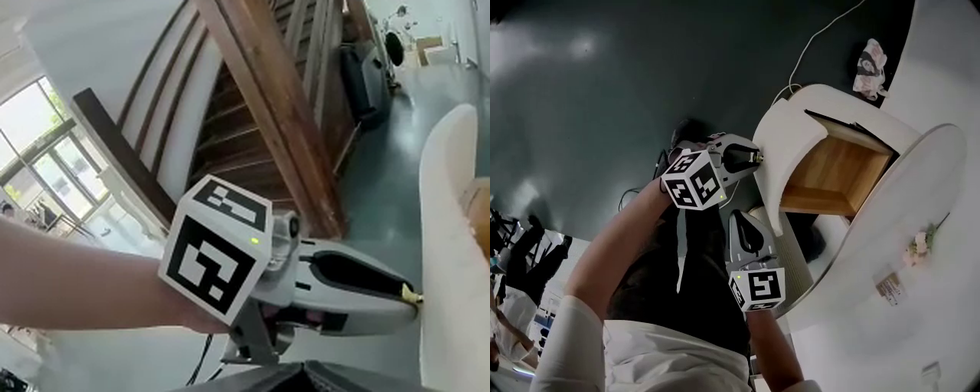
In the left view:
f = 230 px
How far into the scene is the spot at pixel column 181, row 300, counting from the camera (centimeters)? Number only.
19.5
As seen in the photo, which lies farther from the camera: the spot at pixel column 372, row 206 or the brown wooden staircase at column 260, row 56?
spot at pixel column 372, row 206
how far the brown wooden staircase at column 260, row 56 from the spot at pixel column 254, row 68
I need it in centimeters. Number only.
4.8
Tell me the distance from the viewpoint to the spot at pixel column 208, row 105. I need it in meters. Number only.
2.430
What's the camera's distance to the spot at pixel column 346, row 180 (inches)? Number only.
57.8
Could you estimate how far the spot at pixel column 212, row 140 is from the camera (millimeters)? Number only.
2129
